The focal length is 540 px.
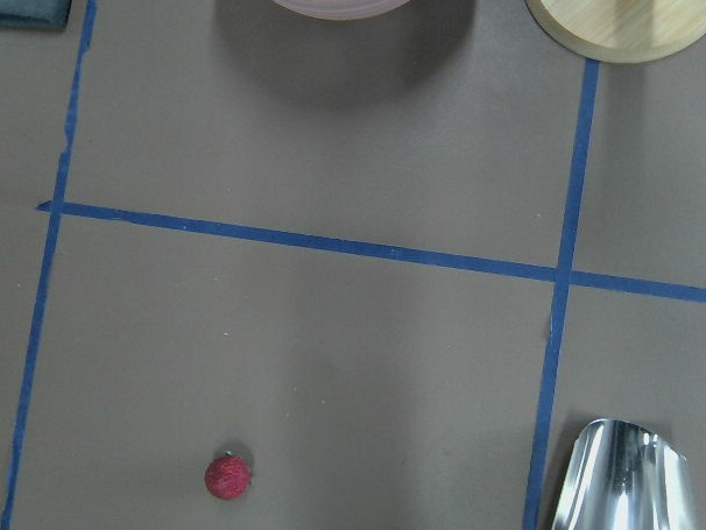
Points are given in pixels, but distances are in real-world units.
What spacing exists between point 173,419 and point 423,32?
351mm

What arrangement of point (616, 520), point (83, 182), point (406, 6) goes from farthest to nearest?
point (83, 182), point (406, 6), point (616, 520)

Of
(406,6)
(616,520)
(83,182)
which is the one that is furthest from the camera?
(83,182)

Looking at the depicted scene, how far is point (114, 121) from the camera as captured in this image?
43.4 cm

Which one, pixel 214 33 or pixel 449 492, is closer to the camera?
pixel 449 492

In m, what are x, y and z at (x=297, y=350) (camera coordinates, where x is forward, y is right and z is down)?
(0.405, -0.041, 0.064)

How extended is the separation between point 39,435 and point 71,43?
12.58 inches

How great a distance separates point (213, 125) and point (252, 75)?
49mm

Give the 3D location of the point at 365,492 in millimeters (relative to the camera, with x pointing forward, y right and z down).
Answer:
(393, 9, 165)

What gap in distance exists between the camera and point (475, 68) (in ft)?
1.295

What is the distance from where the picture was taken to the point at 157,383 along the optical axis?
41.9cm

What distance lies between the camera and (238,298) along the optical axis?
16.25 inches

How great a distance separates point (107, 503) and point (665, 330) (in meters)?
0.433

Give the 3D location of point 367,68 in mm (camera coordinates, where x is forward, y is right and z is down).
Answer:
(406, 11, -149)

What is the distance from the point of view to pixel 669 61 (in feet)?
1.234

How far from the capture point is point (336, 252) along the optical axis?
40.4 cm

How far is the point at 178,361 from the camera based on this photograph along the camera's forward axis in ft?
1.370

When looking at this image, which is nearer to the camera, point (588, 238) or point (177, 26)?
point (588, 238)

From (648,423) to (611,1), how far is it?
0.292 m

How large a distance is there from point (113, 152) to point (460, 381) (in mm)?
324

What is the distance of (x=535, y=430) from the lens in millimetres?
378

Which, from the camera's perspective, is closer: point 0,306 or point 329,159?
point 329,159

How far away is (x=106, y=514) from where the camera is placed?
1.378 feet
